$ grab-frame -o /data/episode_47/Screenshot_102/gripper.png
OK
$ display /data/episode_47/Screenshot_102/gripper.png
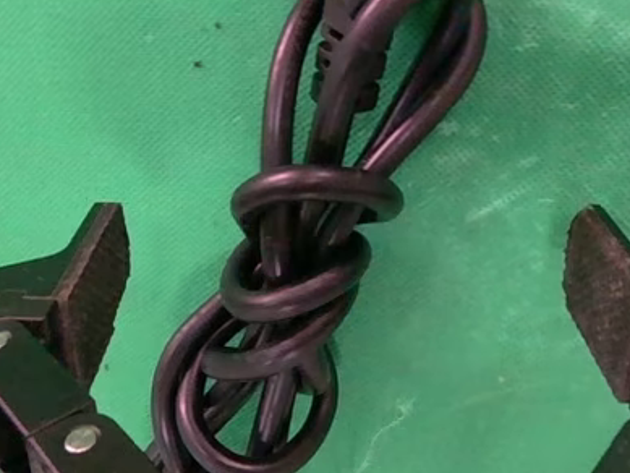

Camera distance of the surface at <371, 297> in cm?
19.1

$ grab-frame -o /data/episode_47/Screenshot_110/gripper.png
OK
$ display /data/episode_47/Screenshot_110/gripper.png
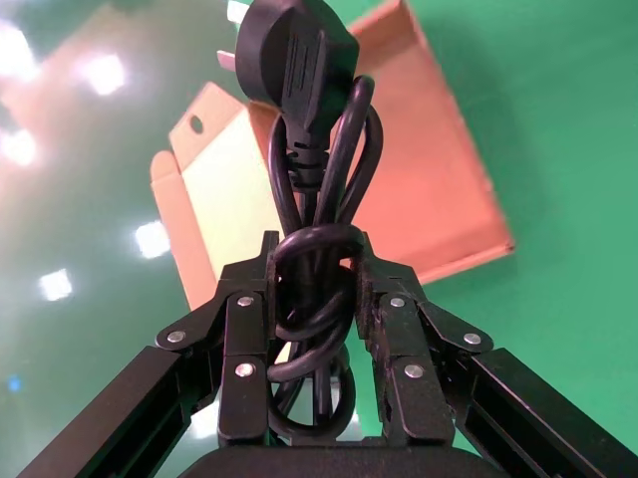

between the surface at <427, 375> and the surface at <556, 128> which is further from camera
surface at <556, 128>

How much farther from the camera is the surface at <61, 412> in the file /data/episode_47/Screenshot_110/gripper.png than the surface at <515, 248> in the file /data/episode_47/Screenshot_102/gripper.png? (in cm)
51.5

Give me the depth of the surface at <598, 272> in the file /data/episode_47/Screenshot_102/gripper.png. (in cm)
14.5

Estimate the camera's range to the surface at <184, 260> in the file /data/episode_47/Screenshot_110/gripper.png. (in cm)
52.4

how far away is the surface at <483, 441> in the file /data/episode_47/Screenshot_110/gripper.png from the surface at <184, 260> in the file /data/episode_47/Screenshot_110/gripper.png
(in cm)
46.5

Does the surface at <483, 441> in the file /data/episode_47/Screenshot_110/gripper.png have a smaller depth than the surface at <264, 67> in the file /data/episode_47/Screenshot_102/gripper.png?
yes

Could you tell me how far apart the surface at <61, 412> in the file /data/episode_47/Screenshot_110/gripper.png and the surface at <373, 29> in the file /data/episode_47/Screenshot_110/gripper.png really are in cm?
74.3

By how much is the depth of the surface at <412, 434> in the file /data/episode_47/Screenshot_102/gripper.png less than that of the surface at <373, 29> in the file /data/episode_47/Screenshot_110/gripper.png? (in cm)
18.1

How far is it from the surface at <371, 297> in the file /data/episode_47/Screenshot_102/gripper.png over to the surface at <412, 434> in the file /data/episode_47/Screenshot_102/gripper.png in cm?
4.6

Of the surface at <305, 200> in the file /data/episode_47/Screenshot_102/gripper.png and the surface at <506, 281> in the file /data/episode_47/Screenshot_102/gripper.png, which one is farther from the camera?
surface at <506, 281> in the file /data/episode_47/Screenshot_102/gripper.png

